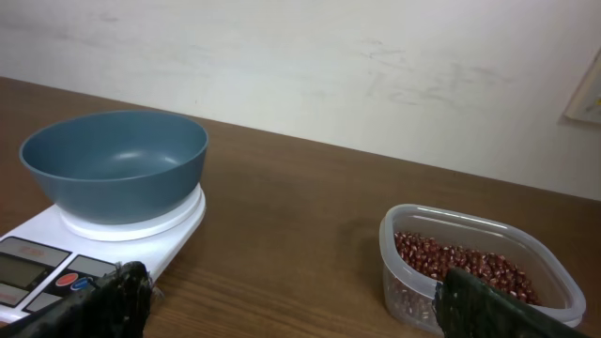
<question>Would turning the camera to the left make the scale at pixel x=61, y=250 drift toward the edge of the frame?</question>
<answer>No.</answer>
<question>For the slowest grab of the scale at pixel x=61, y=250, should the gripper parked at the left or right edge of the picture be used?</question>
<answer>Right.</answer>
